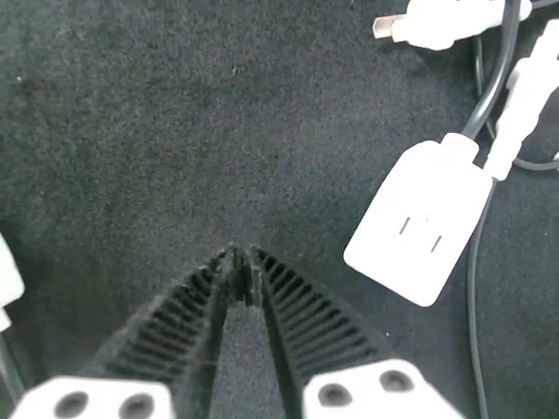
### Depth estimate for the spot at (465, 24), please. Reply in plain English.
The depth of the spot at (465, 24) is 0.129 metres.

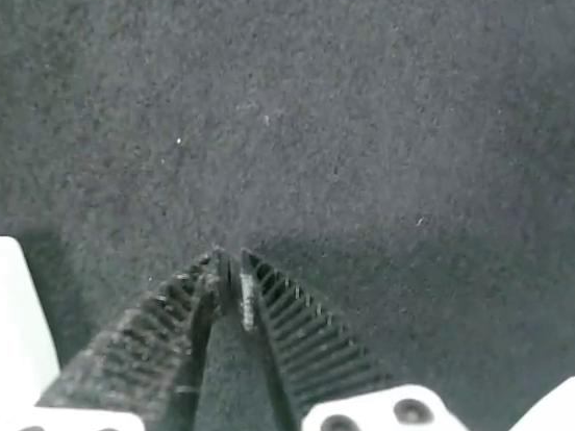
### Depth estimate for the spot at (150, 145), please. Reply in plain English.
The depth of the spot at (150, 145) is 0.135 metres.

